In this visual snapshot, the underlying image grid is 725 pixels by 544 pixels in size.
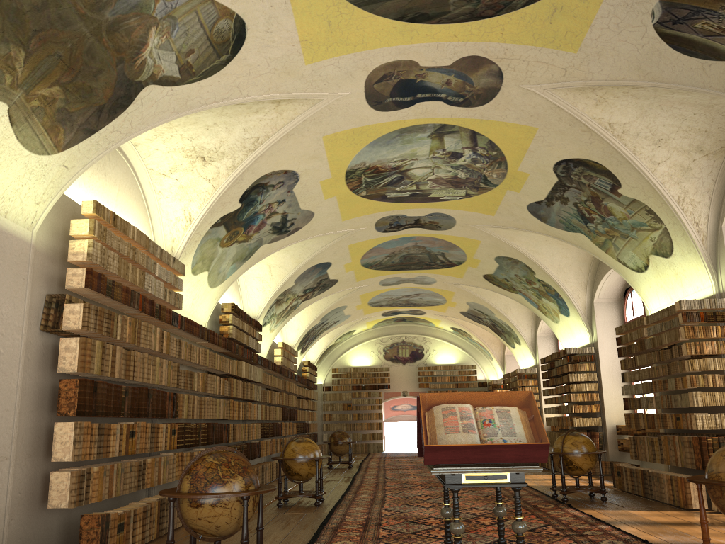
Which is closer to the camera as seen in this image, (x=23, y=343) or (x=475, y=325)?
(x=23, y=343)

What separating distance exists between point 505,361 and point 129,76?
30045 mm

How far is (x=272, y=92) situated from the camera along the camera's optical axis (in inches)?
405

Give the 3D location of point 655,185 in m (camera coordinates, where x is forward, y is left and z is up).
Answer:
(12.13, -5.66, 1.92)

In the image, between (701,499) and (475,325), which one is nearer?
(701,499)

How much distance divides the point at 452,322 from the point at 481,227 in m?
16.7

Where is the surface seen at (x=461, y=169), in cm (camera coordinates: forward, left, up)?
(1478, -234, 271)

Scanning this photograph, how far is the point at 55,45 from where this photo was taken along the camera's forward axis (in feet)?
22.8

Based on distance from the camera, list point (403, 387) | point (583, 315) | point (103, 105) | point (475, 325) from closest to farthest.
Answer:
point (103, 105) → point (583, 315) → point (475, 325) → point (403, 387)

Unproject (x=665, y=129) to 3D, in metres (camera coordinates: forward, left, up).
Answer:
(11.33, -5.48, 2.80)

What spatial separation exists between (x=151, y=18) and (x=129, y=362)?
503cm

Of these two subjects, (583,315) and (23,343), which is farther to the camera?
(583,315)

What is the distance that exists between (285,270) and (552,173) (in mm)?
9155

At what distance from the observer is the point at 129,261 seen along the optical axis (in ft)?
33.0

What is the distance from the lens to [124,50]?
25.4ft

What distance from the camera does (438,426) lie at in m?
6.52

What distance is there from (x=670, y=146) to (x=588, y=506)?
700 centimetres

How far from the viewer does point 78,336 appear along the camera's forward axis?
8.99 m

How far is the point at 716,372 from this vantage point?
12.4 meters

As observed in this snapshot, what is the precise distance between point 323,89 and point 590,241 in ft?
28.3

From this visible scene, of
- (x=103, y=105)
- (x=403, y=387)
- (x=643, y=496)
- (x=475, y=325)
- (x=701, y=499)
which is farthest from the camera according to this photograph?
(x=403, y=387)

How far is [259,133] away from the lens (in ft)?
37.9

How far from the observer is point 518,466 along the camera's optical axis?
635 centimetres
